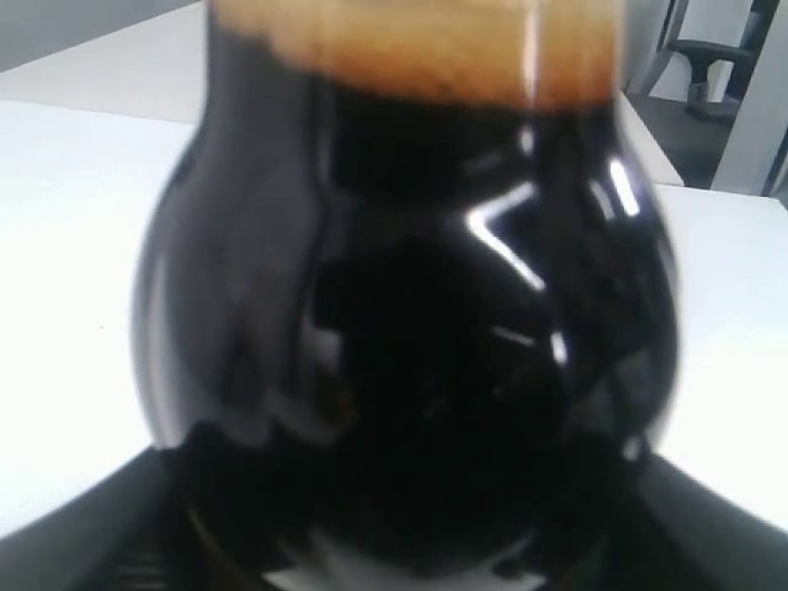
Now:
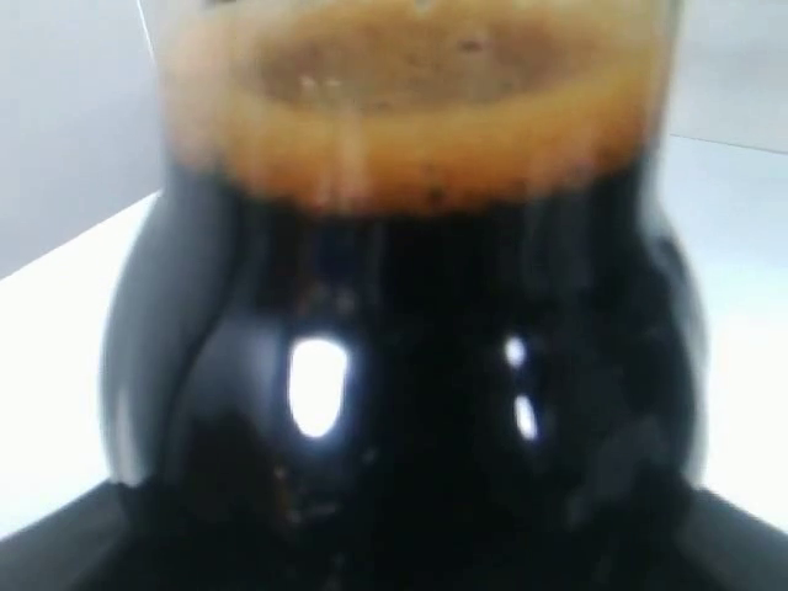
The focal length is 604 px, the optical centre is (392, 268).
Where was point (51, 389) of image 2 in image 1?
out of view
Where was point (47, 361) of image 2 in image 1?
out of view
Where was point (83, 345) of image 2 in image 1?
out of view
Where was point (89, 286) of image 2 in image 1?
out of view
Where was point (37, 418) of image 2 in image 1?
out of view
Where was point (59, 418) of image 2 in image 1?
out of view
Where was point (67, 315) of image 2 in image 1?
out of view
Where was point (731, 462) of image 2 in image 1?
out of view
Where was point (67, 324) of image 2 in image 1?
out of view
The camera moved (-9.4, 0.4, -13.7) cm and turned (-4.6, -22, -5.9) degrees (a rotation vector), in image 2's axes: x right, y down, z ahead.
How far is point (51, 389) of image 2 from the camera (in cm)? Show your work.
In image 1: out of view, so can't triangulate
Depth by eye ≈ 39.3 cm
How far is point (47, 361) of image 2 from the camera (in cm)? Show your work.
In image 1: out of view, so can't triangulate
Depth by eye ≈ 41.5 cm
